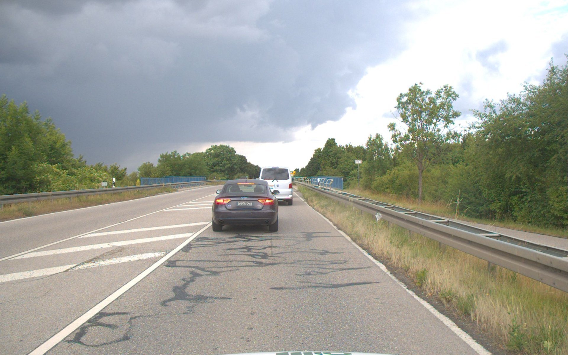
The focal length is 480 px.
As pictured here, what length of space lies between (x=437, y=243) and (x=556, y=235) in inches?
222

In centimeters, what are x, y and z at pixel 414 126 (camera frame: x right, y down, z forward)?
(645, -233, 2443)

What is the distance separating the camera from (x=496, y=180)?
692 inches

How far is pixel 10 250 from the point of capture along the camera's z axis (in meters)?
9.86

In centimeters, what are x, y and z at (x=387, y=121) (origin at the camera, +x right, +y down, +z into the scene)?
(562, -287, 2710)

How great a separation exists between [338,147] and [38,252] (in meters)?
71.5

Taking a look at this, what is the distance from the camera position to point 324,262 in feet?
28.6

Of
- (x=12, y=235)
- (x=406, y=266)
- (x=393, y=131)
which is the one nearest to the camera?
(x=406, y=266)

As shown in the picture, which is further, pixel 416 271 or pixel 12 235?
pixel 12 235

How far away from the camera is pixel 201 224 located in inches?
595

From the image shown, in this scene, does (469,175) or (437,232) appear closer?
(437,232)

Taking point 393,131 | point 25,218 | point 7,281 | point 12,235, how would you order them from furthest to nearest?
1. point 393,131
2. point 25,218
3. point 12,235
4. point 7,281

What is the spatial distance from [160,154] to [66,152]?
1531 inches

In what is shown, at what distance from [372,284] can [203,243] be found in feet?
16.9

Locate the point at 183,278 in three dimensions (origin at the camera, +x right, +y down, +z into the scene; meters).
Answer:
(-1.61, 1.51, 7.27)

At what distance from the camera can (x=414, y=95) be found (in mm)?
25171

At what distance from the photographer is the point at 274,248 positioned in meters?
10.1

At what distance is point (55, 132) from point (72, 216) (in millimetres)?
16959

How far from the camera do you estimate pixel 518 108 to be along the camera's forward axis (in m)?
15.4

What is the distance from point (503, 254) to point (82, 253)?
7.53 meters

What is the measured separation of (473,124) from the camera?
1646 cm

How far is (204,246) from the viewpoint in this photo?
10.5 m
